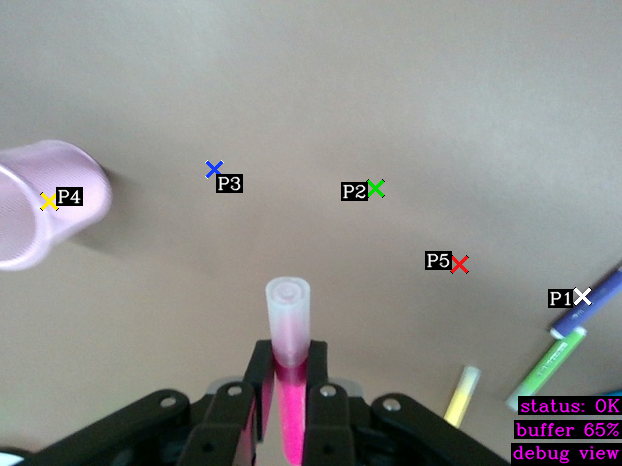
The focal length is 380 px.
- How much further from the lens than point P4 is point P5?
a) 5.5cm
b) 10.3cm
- b
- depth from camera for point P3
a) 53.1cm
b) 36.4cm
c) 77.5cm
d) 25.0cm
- b
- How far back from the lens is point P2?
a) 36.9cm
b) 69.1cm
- a
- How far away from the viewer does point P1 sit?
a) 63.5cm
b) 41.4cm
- b
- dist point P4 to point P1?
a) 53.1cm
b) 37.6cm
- a
